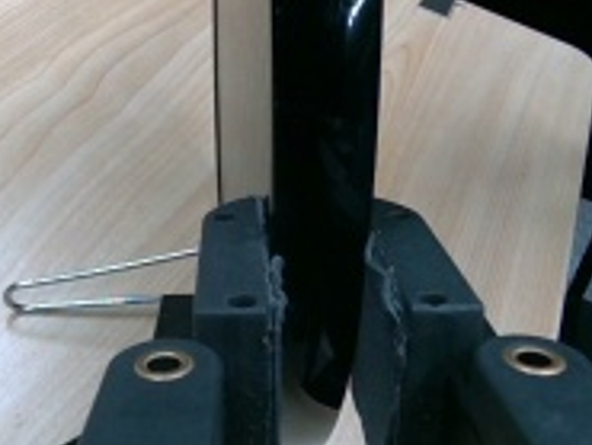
Q: Give the depth of point (347, 331) relative to the camera. (in inches)
A: 3.8 inches.
Q: Identify whichever of point (52, 276) and point (136, 33) lies farther from the camera.
A: Point (136, 33).
Q: distance from camera to point (120, 372) in inches?
A: 2.9 inches.
